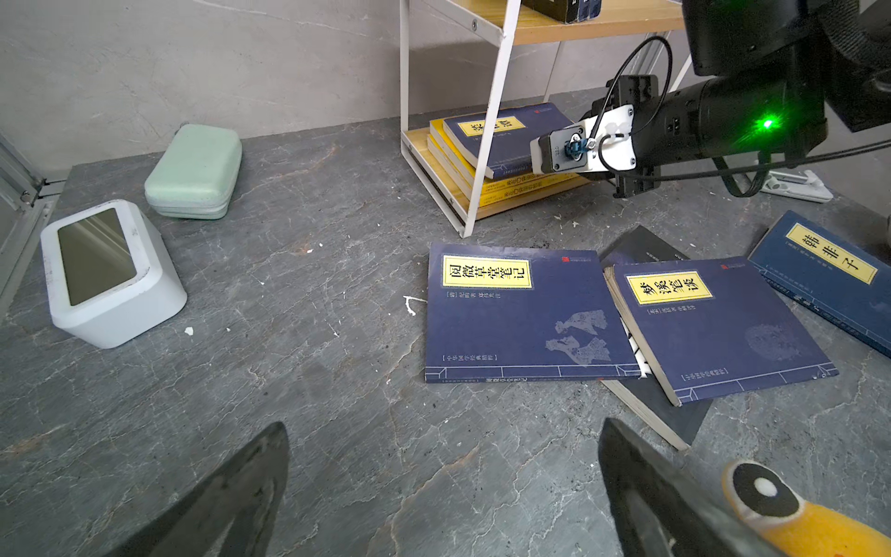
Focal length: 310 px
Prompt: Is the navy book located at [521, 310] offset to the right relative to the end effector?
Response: Yep

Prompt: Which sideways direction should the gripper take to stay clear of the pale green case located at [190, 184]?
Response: right

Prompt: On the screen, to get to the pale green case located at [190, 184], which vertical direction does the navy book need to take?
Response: up

